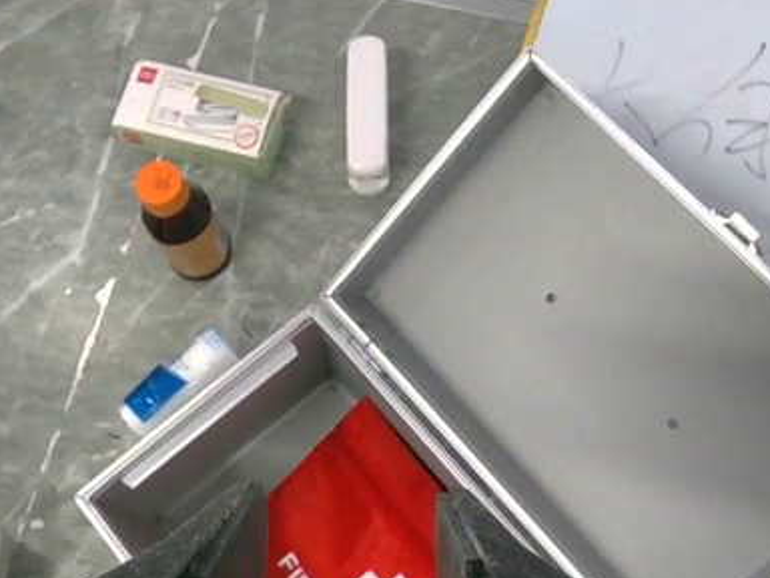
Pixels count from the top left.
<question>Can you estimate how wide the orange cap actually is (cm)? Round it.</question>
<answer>3 centimeters</answer>
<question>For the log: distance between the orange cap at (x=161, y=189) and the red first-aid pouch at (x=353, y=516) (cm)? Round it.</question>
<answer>22 centimeters</answer>
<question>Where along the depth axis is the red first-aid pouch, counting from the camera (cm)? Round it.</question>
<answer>45 centimeters</answer>
